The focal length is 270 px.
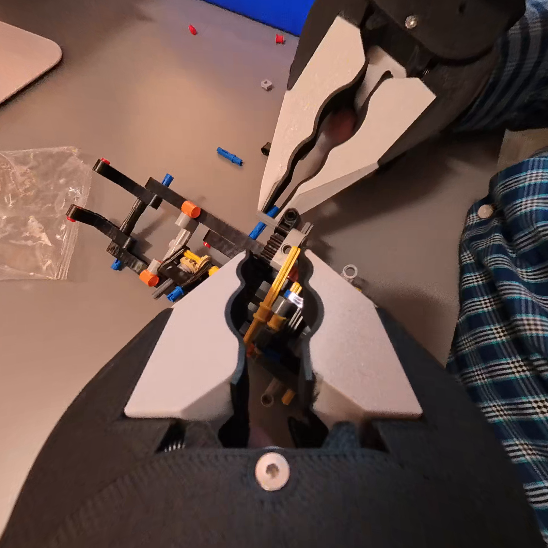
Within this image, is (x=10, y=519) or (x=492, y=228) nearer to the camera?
(x=10, y=519)

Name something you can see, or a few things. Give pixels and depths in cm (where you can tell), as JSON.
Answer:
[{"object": "lego assembly", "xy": [174, 223]}, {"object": "loose blue pin", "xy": [229, 156], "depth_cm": 22.8}]

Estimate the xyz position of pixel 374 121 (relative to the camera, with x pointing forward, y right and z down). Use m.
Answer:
(0.142, 0.051, -0.078)

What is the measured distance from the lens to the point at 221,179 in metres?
0.223

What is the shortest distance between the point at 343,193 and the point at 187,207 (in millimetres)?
130

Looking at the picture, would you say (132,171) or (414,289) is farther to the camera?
(132,171)

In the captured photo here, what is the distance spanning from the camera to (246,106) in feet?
0.868

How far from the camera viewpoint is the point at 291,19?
1.019 ft

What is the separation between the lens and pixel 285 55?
1.000ft

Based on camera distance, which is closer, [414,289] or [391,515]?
[391,515]

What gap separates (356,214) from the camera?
0.220 meters

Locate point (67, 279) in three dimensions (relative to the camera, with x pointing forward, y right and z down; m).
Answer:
(0.177, -0.134, 0.004)

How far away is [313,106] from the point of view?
14.5cm

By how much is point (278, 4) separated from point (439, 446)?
0.410 meters

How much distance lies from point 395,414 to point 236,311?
5.9 centimetres

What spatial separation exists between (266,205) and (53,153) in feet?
0.625

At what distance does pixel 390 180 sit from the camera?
0.239 m

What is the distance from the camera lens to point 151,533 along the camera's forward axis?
1.61 inches
